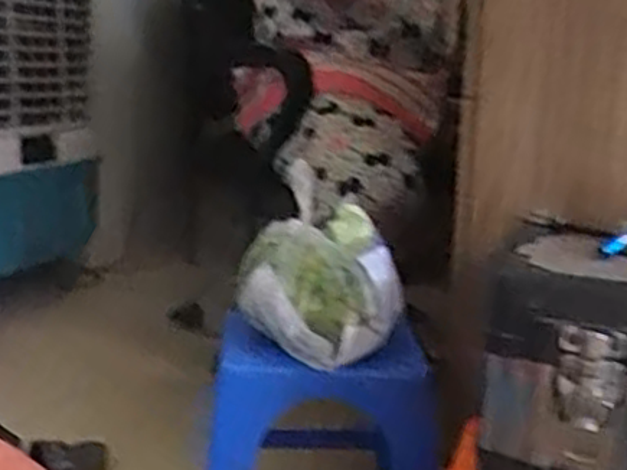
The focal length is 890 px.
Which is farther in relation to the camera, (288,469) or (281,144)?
(281,144)

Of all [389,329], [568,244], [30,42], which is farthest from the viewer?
[30,42]

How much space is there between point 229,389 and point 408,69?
2.498 feet

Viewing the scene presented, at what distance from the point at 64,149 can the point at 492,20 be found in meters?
1.189

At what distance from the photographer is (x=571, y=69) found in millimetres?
1061

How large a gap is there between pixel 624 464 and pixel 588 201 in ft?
1.497

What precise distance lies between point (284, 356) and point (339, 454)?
0.313 m

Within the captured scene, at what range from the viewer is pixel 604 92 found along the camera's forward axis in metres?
1.022

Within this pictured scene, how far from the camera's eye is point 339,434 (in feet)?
3.827

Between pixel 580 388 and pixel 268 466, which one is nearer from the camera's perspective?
pixel 580 388

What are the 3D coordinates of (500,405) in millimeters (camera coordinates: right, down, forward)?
(156, 143, 751)

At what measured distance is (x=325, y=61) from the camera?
1556mm

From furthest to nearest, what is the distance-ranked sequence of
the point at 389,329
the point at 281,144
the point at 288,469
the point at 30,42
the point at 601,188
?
the point at 30,42 → the point at 281,144 → the point at 288,469 → the point at 601,188 → the point at 389,329

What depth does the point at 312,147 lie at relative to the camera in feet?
4.602

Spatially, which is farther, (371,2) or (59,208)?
(59,208)

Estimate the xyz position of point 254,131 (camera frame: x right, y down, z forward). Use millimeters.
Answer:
(-111, -193, 1670)

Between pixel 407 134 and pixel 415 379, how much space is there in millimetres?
629

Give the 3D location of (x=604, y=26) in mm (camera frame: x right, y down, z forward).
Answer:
(316, -226, 980)

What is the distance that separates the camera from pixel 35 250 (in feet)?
6.580

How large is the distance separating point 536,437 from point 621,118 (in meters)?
0.439

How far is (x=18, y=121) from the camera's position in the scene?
6.297 feet

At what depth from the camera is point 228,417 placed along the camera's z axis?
97.3 centimetres

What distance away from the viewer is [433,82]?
4.988ft
